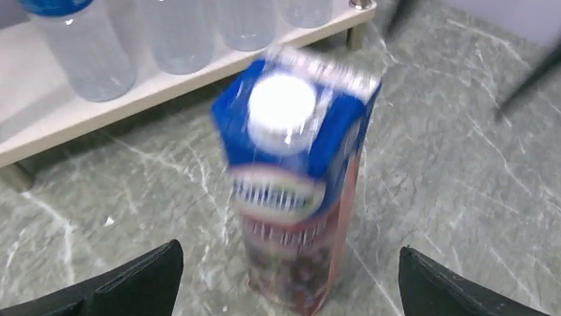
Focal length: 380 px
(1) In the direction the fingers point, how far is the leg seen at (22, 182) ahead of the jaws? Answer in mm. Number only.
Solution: 191
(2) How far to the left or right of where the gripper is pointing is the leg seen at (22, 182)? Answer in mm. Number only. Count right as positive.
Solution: -301
